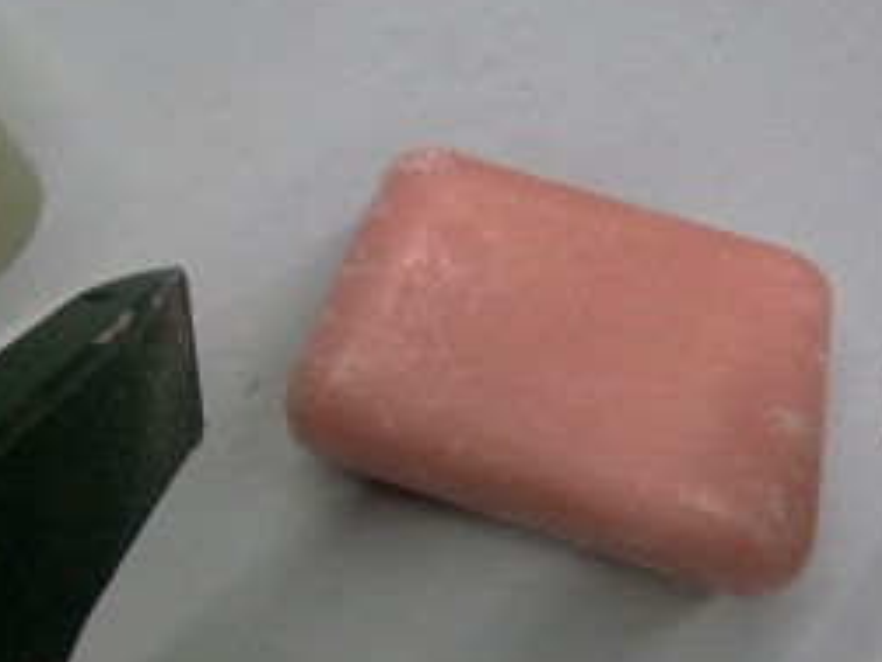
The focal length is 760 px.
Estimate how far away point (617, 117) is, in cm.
17.3
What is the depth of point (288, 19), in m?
0.18
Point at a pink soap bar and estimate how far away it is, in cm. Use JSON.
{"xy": [558, 369], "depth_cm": 10.8}
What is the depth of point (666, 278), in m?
0.12
